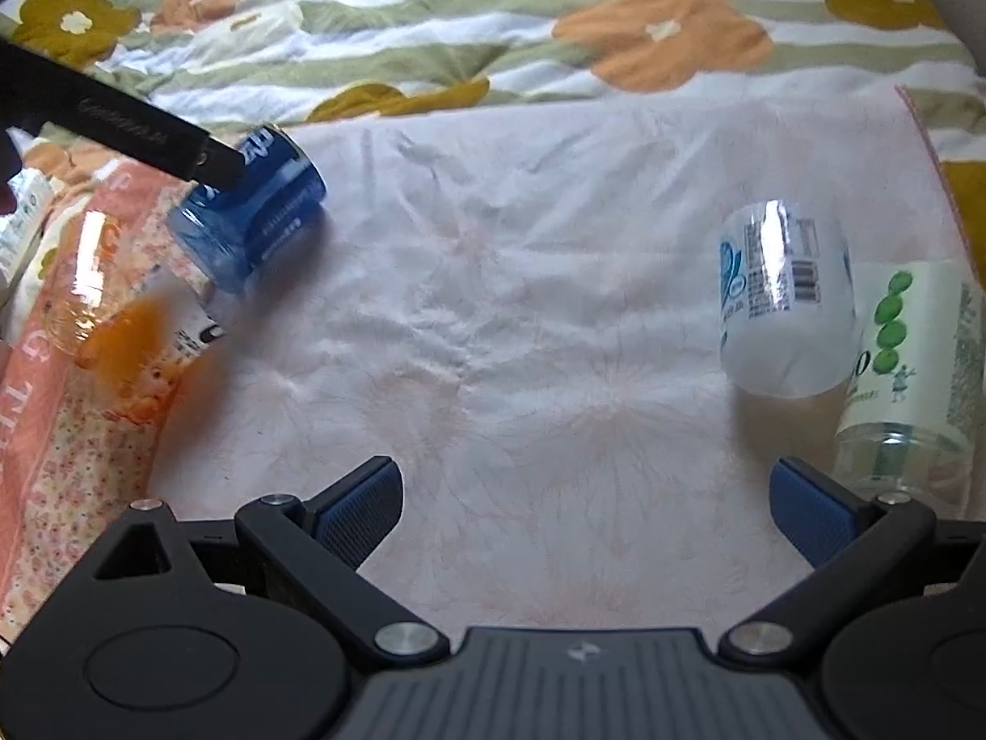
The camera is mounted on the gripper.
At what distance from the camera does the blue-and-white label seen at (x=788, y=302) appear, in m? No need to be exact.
0.23 m
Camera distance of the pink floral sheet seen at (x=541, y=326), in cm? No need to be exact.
30 cm
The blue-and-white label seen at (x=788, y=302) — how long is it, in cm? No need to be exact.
9 cm
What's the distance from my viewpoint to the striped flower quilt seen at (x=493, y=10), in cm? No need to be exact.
78 cm
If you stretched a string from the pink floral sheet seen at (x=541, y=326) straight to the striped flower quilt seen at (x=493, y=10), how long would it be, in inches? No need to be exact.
26 in
